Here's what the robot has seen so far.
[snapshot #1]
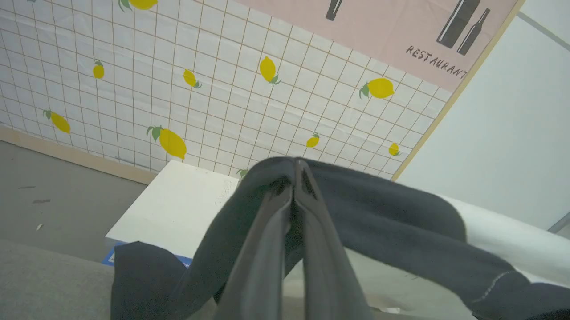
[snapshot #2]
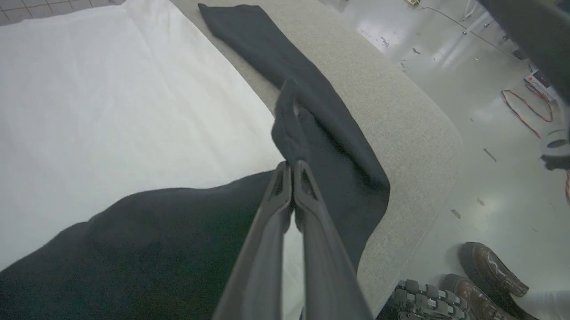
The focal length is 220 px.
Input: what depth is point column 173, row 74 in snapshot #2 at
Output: 243 millimeters
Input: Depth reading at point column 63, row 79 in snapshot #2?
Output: 199 millimeters
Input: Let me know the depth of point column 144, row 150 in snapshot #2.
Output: 191 millimeters
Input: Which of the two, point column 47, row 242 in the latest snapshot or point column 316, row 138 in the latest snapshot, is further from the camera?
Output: point column 316, row 138 in the latest snapshot
